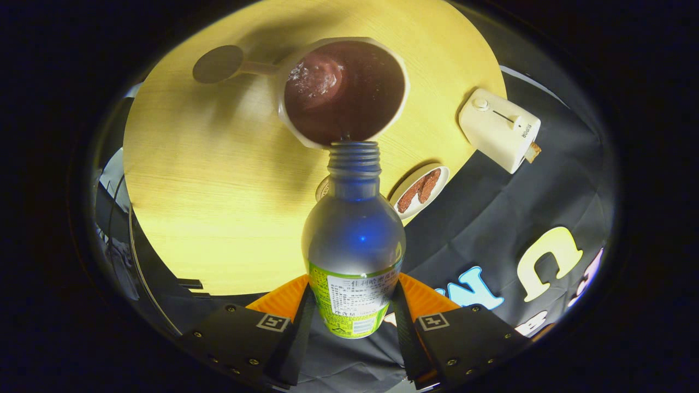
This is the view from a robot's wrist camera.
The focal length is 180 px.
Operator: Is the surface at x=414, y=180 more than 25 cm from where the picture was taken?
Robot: yes
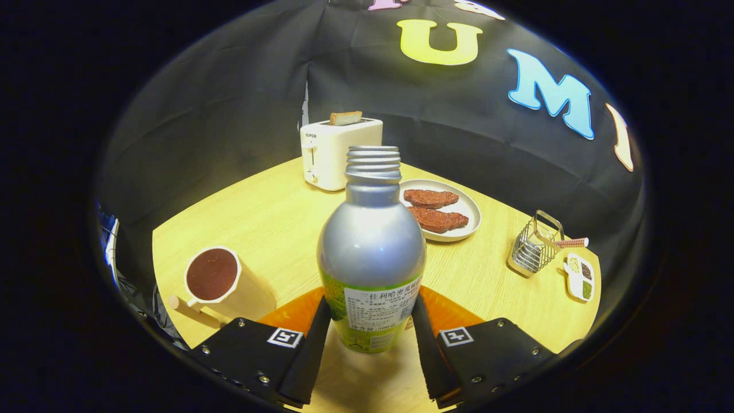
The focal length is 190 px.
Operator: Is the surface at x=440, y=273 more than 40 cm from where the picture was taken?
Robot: no
